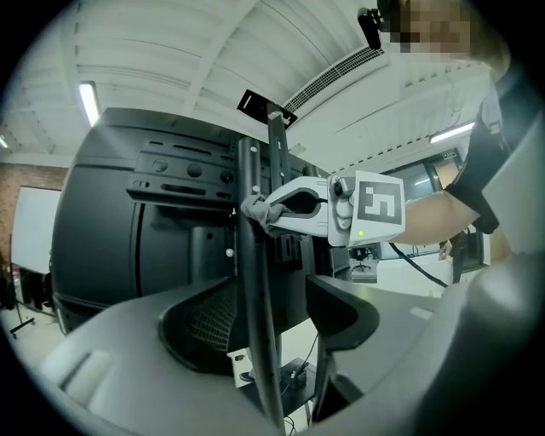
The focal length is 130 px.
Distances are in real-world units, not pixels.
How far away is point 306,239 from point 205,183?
1.168ft

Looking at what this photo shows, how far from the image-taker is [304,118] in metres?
1.282

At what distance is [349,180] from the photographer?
0.147m

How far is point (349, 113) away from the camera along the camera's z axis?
1148 mm

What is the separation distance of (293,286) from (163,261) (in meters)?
0.350

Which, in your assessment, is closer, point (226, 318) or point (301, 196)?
point (226, 318)

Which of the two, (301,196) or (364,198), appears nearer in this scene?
(364,198)

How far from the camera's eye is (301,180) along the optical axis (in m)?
0.191

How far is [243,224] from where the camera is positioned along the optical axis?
0.705ft

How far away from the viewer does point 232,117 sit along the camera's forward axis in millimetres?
1462

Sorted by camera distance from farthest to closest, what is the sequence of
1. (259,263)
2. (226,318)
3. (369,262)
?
(369,262), (259,263), (226,318)

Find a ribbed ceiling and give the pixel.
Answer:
(169, 50)

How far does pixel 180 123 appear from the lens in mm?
310

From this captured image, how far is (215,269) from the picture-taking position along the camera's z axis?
0.254 meters

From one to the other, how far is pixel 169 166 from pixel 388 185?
0.347 metres

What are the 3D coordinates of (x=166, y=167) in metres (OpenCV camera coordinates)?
(-0.195, -0.090, 0.193)

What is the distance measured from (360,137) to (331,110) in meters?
1.268

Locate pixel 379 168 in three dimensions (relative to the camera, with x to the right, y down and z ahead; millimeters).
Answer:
(2706, -1189, 2555)
